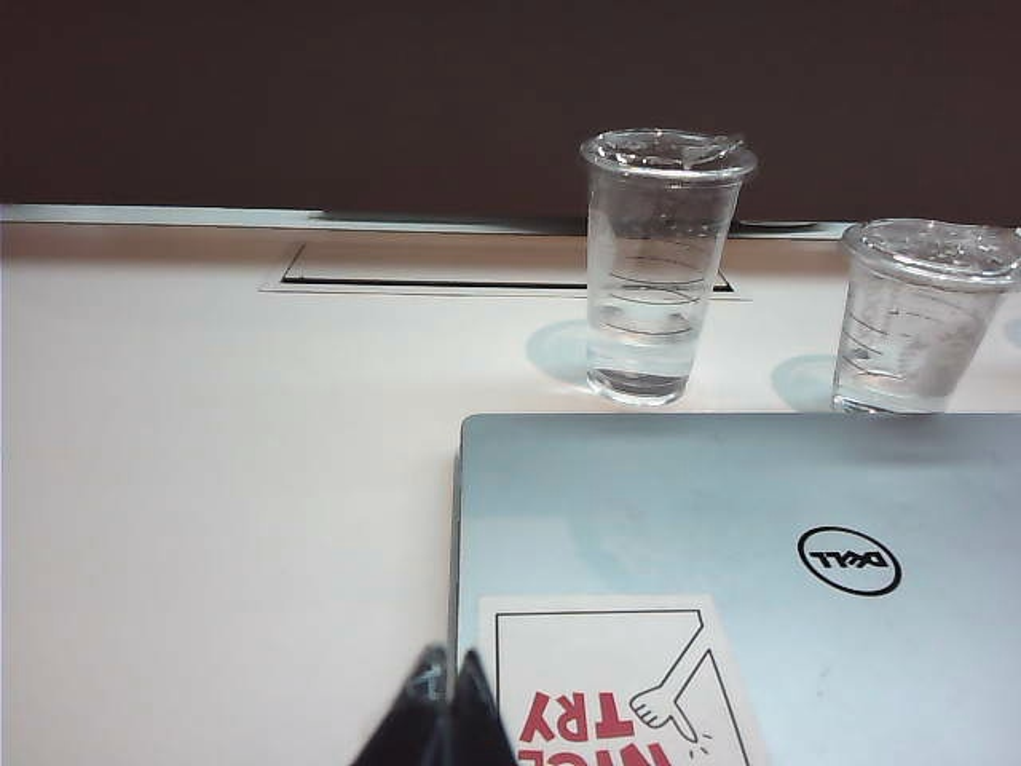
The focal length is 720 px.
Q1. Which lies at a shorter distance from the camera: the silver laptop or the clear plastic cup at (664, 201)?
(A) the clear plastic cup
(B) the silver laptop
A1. B

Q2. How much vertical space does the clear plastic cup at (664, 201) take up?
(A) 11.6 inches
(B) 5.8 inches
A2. B

